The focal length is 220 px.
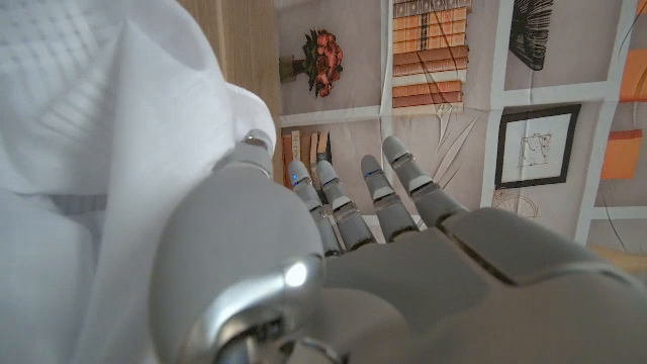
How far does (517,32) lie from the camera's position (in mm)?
313

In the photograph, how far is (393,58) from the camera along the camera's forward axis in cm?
34.8

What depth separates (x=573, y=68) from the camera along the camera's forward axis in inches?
12.14

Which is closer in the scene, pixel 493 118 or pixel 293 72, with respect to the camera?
pixel 493 118

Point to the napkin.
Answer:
(91,152)

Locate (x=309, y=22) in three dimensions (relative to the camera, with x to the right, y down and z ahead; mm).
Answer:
(-24, -261, 374)

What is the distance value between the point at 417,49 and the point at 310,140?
0.207 m

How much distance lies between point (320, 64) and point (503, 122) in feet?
0.967

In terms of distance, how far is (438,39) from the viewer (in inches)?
13.07

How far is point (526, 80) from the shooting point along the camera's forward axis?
32.0 centimetres

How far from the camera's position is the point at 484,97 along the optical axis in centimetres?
33.2

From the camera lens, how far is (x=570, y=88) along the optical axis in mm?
312

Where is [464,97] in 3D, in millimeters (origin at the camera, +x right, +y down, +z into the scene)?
(211, -132, 337)

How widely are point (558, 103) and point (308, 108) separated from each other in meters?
0.366

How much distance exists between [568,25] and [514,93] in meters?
0.094

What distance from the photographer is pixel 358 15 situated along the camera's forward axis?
353mm
